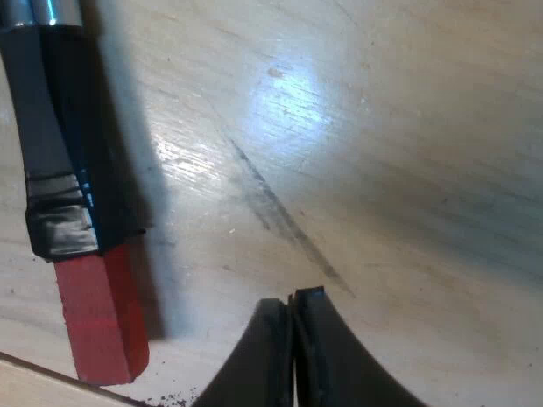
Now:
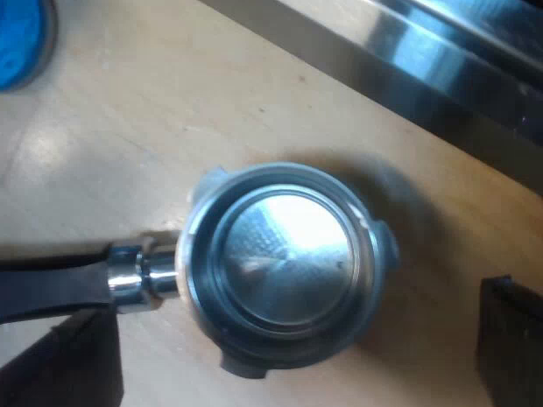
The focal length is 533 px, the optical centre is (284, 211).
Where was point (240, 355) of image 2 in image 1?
out of view
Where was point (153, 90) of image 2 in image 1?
out of view
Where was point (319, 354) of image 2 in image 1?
out of view
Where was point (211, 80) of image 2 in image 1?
out of view
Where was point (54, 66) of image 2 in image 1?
out of view
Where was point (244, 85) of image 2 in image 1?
out of view
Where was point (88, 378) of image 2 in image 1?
on the gripper
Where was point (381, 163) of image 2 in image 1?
out of view
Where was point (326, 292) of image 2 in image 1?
out of view
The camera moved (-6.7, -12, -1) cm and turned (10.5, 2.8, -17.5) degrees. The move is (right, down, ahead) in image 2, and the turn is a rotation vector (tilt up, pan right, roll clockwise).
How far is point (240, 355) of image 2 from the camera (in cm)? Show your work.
Same point in image 1: out of view, so can't triangulate
Depth: about 15.4 cm
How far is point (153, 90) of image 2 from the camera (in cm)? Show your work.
Same point in image 1: out of view, so can't triangulate
Depth: about 19.7 cm
